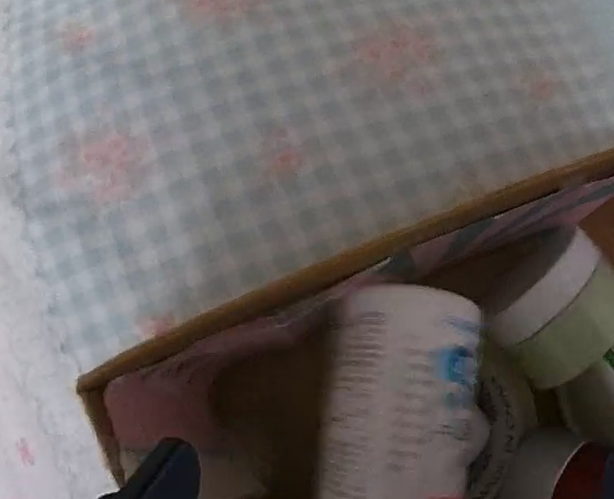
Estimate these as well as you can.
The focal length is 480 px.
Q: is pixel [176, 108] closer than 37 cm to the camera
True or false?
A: true
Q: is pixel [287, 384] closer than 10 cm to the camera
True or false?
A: false
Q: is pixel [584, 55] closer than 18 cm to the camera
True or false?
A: false
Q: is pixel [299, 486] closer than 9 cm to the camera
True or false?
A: false
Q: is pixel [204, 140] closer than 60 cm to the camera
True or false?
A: true
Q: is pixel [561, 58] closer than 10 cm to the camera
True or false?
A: false
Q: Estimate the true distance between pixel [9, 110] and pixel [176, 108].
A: approx. 12.2 cm
